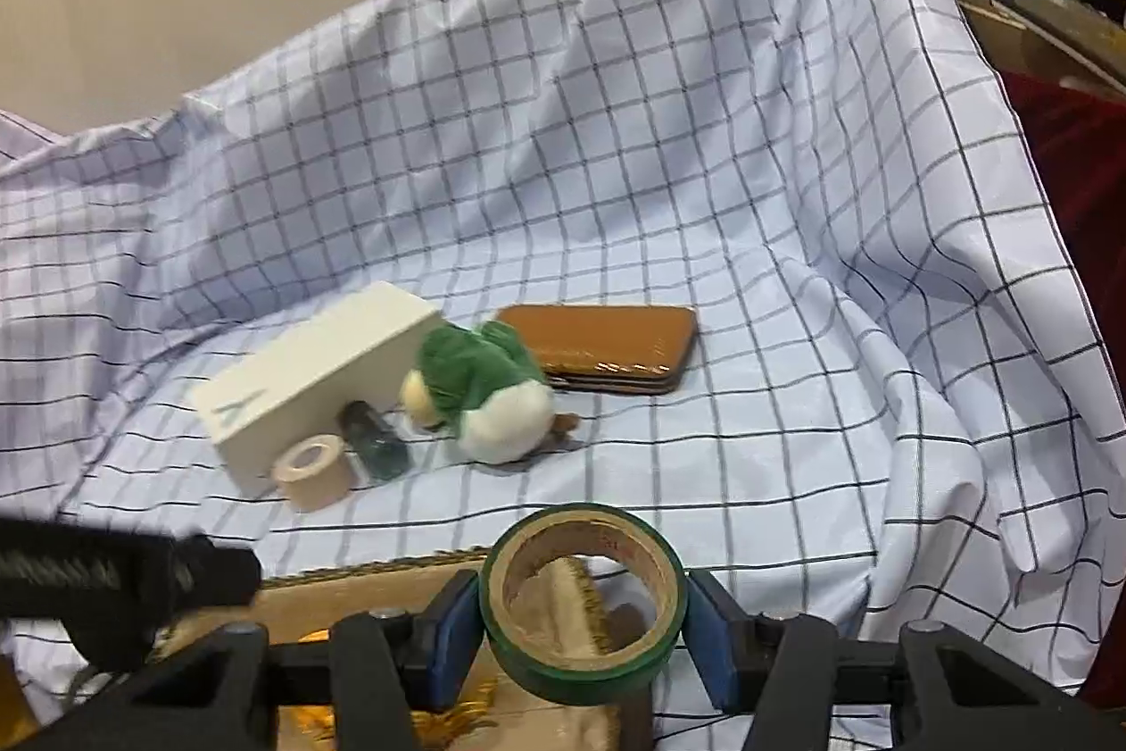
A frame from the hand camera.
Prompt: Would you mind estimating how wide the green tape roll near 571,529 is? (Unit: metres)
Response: approximately 0.039 m

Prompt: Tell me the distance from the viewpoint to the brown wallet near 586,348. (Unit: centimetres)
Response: approximately 43.6 cm

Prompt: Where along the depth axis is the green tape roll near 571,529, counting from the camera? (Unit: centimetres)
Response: approximately 14.0 cm

